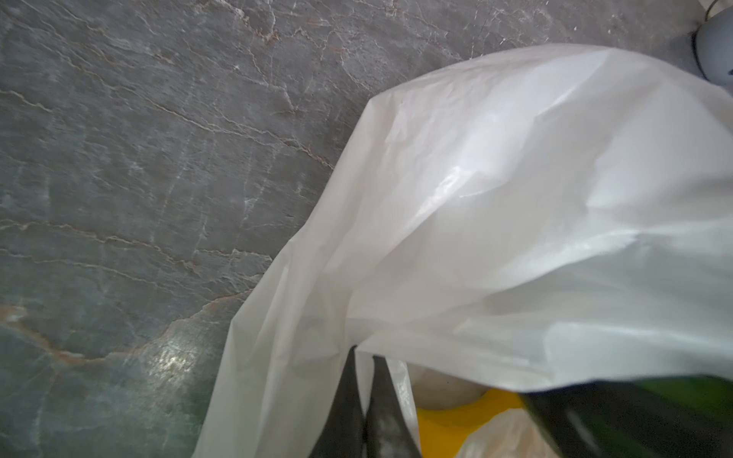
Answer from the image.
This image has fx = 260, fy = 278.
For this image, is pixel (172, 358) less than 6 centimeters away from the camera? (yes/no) No
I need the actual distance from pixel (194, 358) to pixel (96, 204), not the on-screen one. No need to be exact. 8 centimeters
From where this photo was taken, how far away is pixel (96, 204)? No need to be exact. 11 centimeters
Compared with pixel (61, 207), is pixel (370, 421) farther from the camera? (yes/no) No
